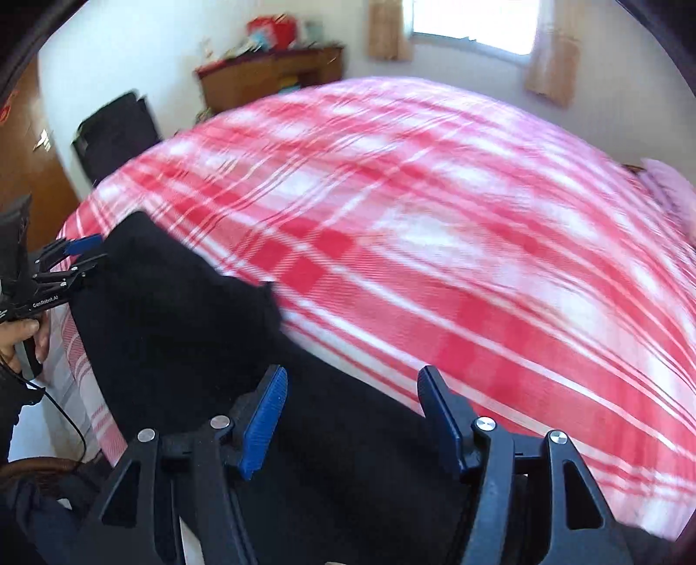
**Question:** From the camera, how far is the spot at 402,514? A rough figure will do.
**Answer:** 10 centimetres.

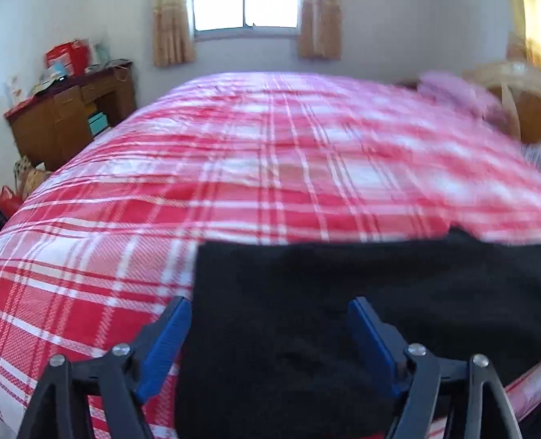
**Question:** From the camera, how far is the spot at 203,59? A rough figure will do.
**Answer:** 186 centimetres.

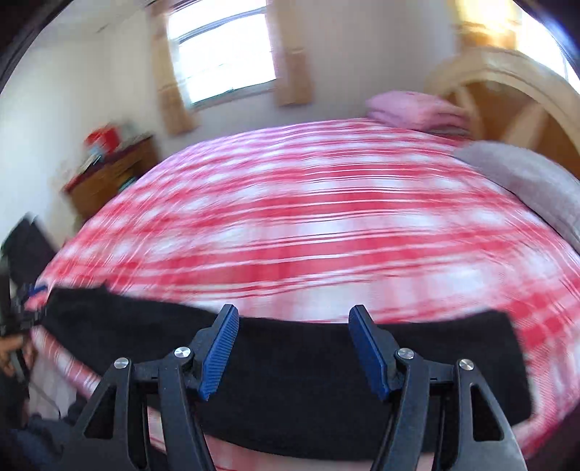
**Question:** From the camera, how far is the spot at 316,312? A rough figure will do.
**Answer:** 24 centimetres.

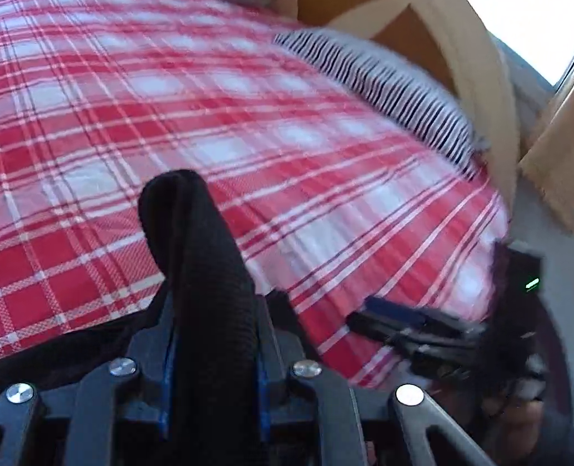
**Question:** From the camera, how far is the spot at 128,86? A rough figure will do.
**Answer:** 40 centimetres.

